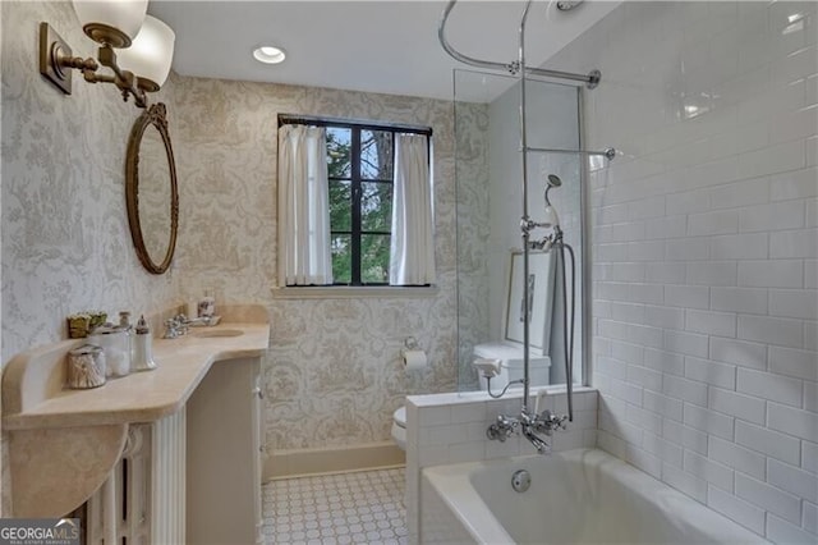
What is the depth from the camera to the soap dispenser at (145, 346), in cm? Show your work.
Opposite edges: (143, 315), (142, 371)
True span across the view ~ 18.3 cm
Span in pixels = sqrt((143 - 142)**2 + (371 - 315)**2) = 56 px
Focal length ~ 450 px
Distance from the camera = focal length * true span / span in pixels = 450 * 18.3 / 56 = 147.1 cm
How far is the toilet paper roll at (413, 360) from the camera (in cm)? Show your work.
Opposite edges: (402, 360), (427, 360)
True span across the view ~ 15.0 cm
Span in pixels = 427 - 402 = 25 px
Distance from the camera = focal length * true span / span in pixels = 450 * 15.0 / 25 = 270.0 cm
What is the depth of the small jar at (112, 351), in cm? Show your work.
Opposite edges: (109, 324), (109, 378)
True span across the view ~ 16.2 cm
Span in pixels = 378 - 324 = 54 px
Distance from the camera = focal length * true span / span in pixels = 450 * 16.2 / 54 = 135.0 cm
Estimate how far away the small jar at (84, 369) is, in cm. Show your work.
Opposite edges: (86, 344), (86, 389)
True span across the view ~ 12.5 cm
Span in pixels = 389 - 344 = 45 px
Distance from the camera = focal length * true span / span in pixels = 450 * 12.5 / 45 = 125.0 cm
